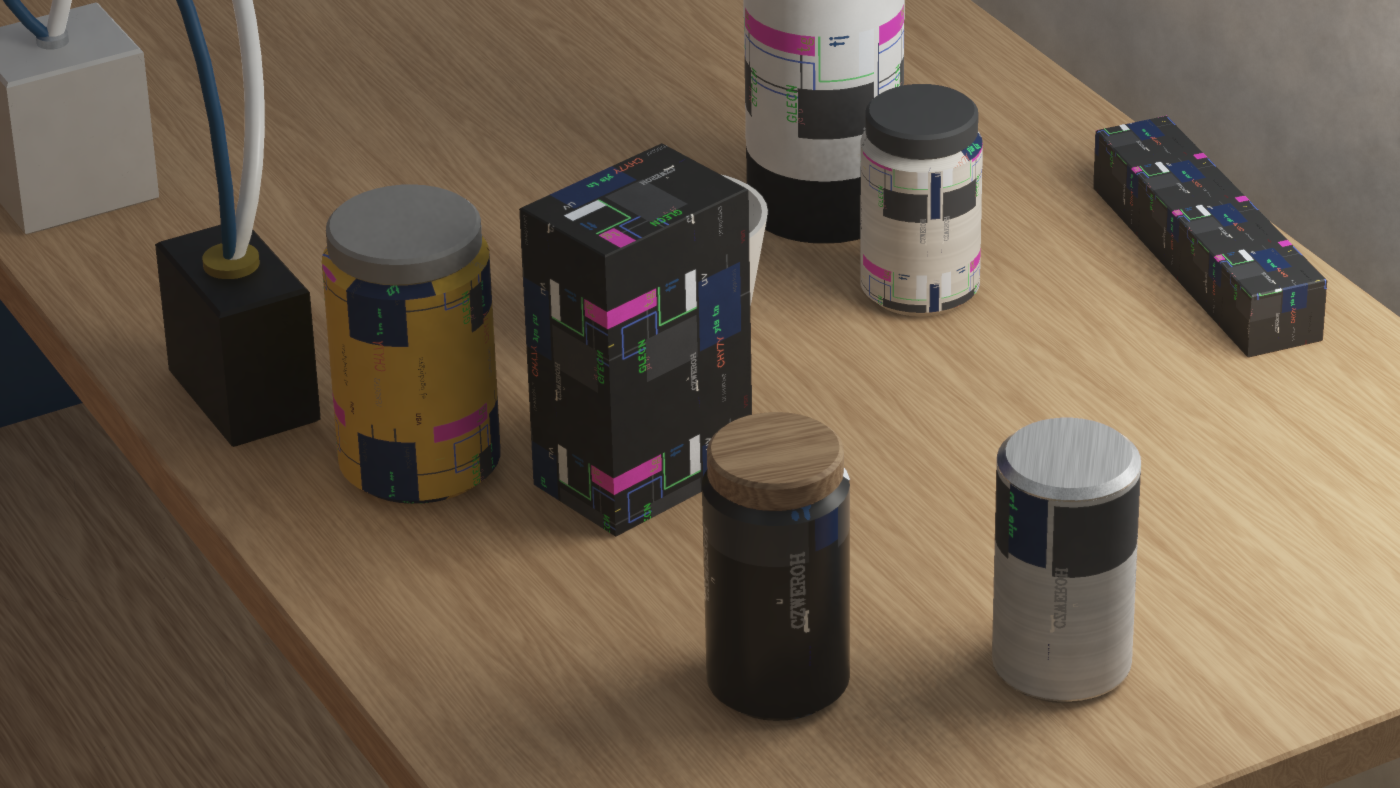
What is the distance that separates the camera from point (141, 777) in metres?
3.271

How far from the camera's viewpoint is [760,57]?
220.9 cm

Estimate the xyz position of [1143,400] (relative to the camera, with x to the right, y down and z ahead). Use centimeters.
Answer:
(23.1, 0.3, 211.3)

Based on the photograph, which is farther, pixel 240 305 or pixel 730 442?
pixel 240 305

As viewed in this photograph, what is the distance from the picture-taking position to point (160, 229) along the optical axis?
89.79 inches

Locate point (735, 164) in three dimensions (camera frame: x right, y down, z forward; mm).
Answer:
(20, -132, 2329)

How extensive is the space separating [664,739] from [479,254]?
27.5 centimetres

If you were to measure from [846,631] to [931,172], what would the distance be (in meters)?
0.340

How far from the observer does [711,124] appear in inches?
93.27

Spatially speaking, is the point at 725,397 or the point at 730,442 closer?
the point at 730,442

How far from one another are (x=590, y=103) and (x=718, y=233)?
43.2 cm

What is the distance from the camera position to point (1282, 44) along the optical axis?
2.331 m

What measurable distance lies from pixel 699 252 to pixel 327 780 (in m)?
1.376

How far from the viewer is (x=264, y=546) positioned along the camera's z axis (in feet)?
6.621

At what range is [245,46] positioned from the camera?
2096mm

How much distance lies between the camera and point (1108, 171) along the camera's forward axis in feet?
7.448

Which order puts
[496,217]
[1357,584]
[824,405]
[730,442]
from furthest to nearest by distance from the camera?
[496,217] > [824,405] > [1357,584] > [730,442]

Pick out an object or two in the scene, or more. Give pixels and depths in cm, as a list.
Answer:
- jar (920,200): 214.0 cm
- can (1065,559): 184.8 cm
